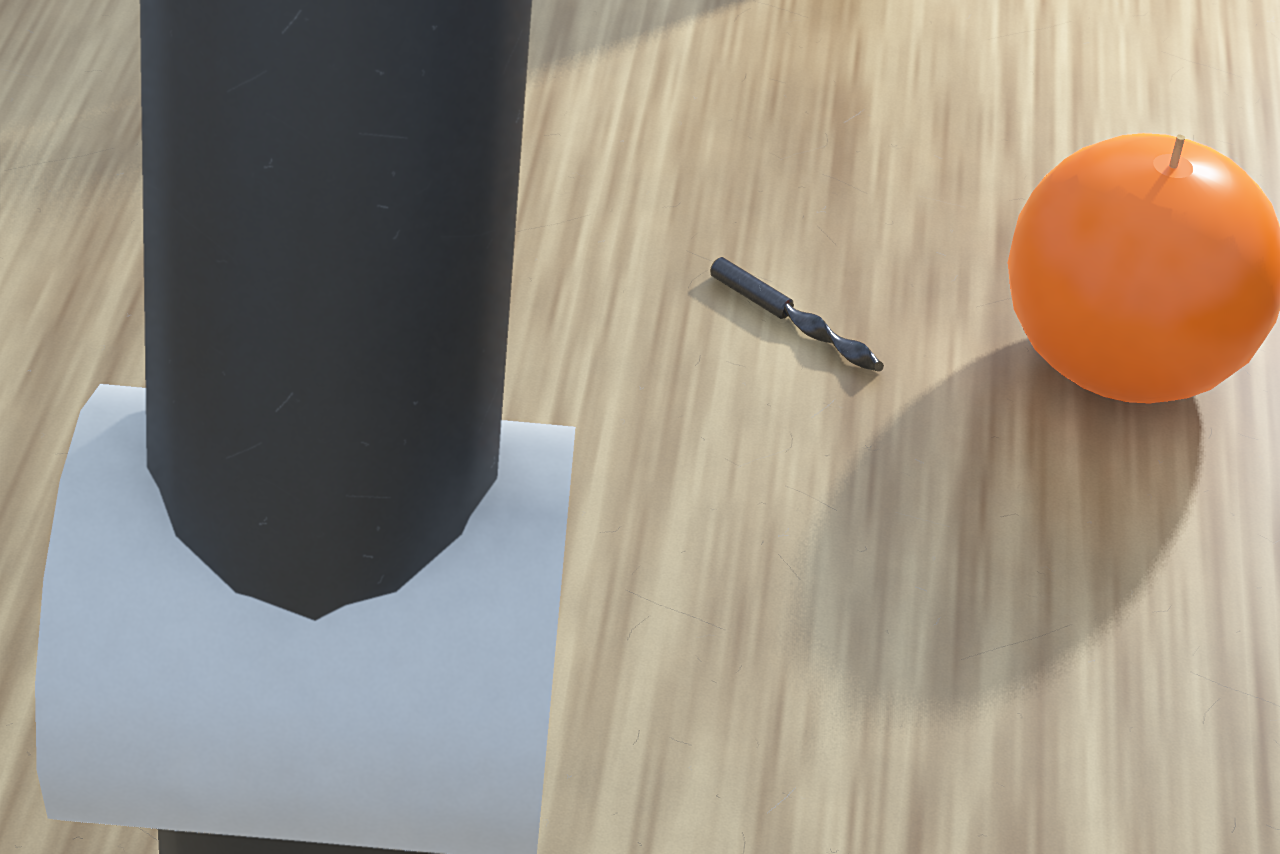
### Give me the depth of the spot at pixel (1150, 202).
30.6 in from the camera.

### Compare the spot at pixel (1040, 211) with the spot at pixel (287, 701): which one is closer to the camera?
The spot at pixel (287, 701) is nearer.

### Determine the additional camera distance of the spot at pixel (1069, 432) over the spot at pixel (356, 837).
By about 13.4 in.

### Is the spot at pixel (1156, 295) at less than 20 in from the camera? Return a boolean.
false

